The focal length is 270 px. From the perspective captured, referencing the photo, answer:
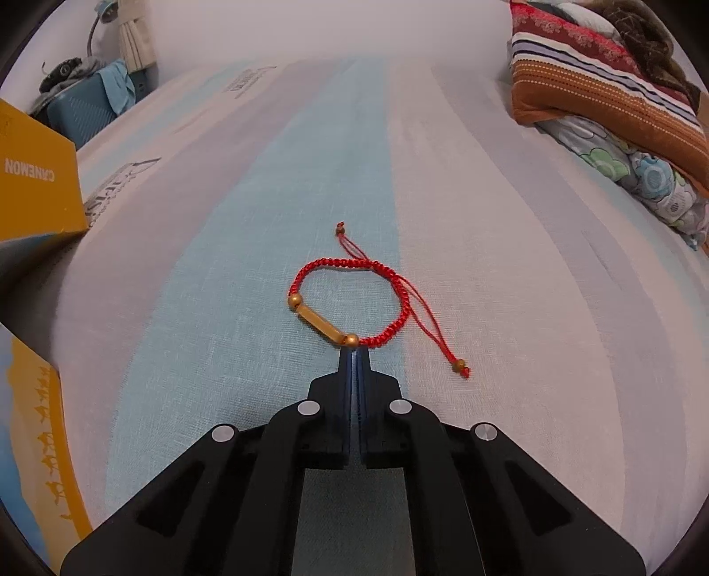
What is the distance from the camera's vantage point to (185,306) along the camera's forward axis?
0.455ft

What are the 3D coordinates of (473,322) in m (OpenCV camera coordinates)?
(0.067, 0.018, 0.140)

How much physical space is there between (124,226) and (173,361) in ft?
0.585

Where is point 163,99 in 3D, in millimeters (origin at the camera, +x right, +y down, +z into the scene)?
(-578, -586, 519)

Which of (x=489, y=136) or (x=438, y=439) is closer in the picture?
(x=438, y=439)

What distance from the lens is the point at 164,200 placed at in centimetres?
21.4

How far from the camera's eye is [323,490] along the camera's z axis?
0.088m

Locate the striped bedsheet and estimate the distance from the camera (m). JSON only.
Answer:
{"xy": [509, 287], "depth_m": 0.157}

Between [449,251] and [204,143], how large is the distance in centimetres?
35.9

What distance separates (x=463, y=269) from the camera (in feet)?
0.543

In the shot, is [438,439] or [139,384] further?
[139,384]

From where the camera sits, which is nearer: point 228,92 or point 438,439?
point 438,439

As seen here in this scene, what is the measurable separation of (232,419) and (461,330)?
0.122 metres

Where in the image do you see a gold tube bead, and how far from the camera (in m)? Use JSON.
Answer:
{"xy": [321, 323], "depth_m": 0.133}

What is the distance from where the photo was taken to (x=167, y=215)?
0.198 m

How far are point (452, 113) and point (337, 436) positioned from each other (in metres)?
0.561

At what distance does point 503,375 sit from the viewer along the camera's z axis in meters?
0.120

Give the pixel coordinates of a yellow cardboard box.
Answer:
(34, 185)

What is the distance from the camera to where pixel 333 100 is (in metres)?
0.421

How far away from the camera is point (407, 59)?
665mm
